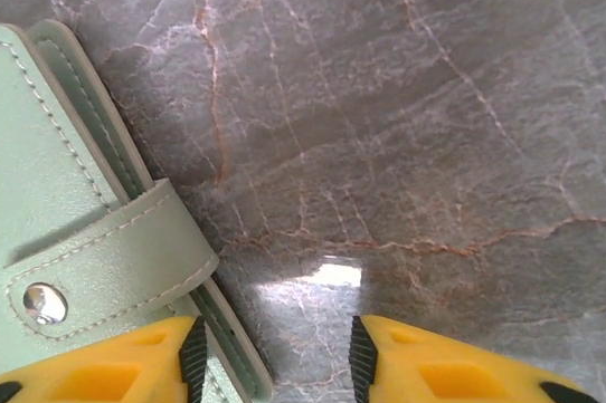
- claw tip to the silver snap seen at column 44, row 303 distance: 0.050 metres
